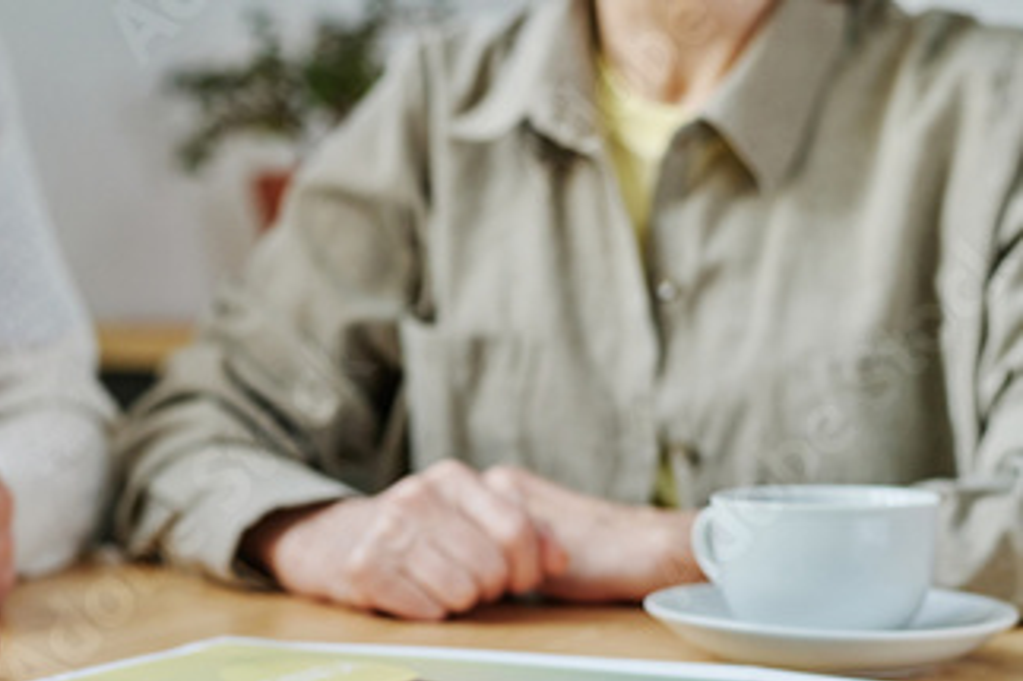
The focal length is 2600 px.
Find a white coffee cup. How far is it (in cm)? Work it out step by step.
Position in the image: (821, 552)
Endpoints: (695, 549), (932, 555)
Size in the image = sqrt((932 - 695)^2 + (555 - 549)^2) = 237 px
Physical size: about 10.8 cm
Depth = focal length * physical size / size in the image = 2600 * 10.8 / 237 = 118.5 cm
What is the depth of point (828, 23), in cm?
153.9
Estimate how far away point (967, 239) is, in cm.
149.2
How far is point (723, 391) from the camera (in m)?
1.550
